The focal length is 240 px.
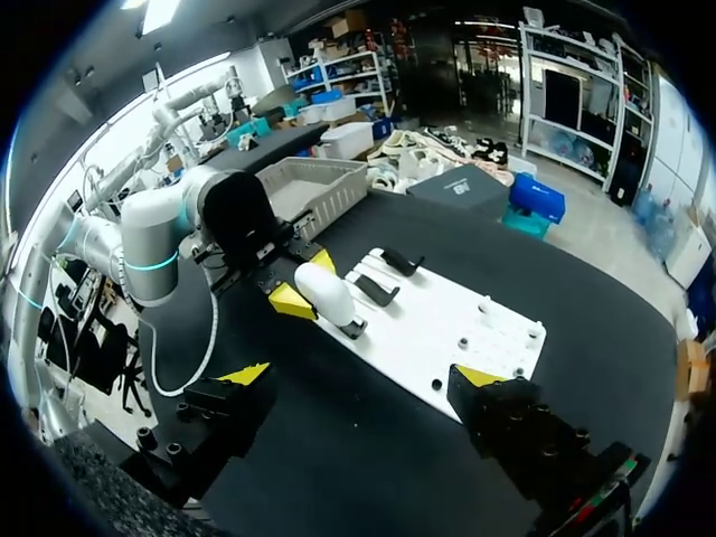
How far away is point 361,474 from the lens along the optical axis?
194 millimetres

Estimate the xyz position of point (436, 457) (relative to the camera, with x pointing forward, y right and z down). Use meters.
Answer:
(0.192, 0.079, 0.188)

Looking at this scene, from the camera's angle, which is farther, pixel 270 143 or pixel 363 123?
pixel 363 123

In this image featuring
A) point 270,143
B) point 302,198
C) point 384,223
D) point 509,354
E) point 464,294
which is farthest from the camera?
point 270,143

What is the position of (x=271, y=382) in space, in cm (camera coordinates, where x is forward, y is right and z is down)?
(9.5, -4.2, 4.6)

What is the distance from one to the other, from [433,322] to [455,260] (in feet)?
0.407

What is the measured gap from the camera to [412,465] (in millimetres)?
191

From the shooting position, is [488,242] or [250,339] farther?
[488,242]

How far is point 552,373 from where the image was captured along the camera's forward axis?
0.208 metres

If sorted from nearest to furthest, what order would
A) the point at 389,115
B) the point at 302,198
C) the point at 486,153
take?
1. the point at 302,198
2. the point at 486,153
3. the point at 389,115

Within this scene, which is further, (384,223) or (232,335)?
(384,223)

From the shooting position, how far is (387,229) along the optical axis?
17.02 inches

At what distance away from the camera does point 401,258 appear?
0.336 meters

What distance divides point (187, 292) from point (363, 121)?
9.181 ft

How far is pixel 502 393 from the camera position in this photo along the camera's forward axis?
62 mm

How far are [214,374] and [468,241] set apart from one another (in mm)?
483

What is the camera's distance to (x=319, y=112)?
2.134 metres

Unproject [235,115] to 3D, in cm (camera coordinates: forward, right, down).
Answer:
(99.3, -75.6, -98.1)

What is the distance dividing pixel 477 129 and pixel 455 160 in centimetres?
290.4

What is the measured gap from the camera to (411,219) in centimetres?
44.0

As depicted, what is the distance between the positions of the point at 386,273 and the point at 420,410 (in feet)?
0.660

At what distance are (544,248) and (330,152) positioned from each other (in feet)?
5.433

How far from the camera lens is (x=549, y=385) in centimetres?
20.0
